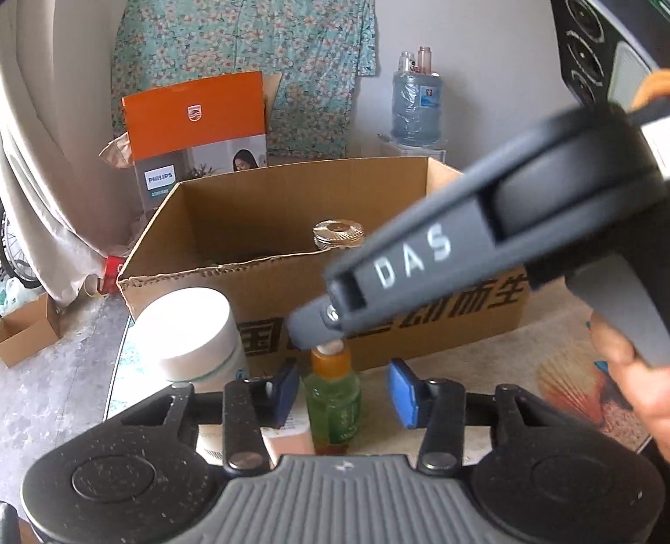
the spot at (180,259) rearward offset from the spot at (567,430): 250 millimetres
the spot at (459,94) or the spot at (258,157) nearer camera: the spot at (258,157)
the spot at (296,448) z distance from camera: 167 millimetres
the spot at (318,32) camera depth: 1384 millimetres
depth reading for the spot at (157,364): 127 millimetres
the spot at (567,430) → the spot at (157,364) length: 153 millimetres
